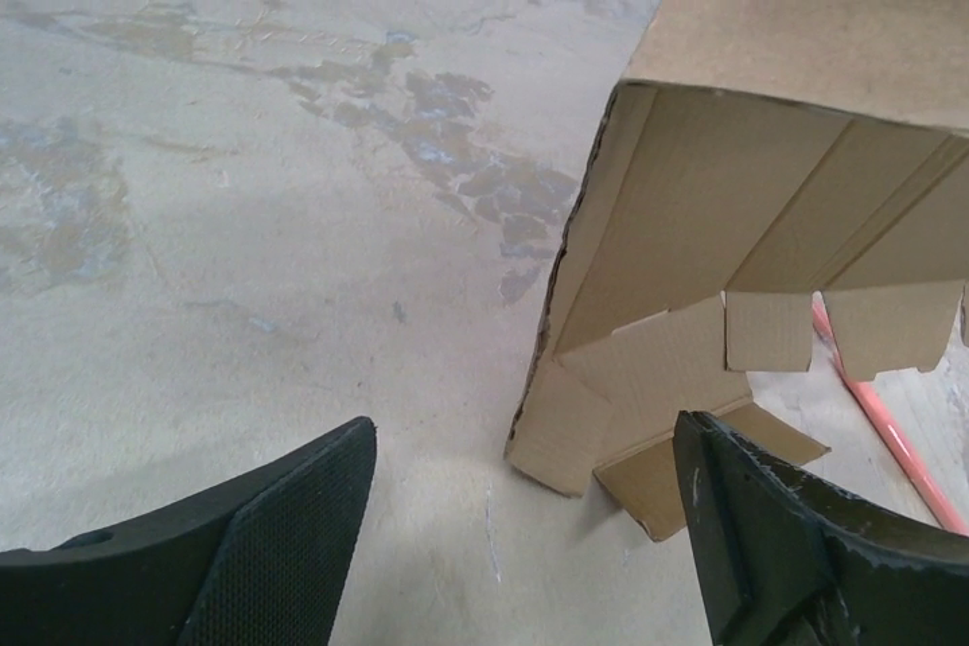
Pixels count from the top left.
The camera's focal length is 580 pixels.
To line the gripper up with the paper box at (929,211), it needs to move 14.8 centimeters to the right.
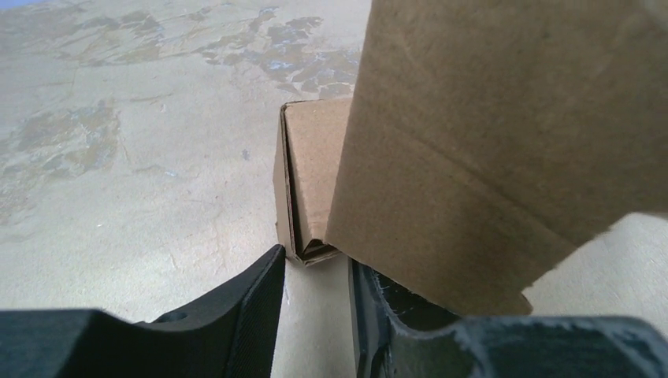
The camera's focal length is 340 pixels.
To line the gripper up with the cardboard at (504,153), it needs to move 3.6 centimeters to the right.
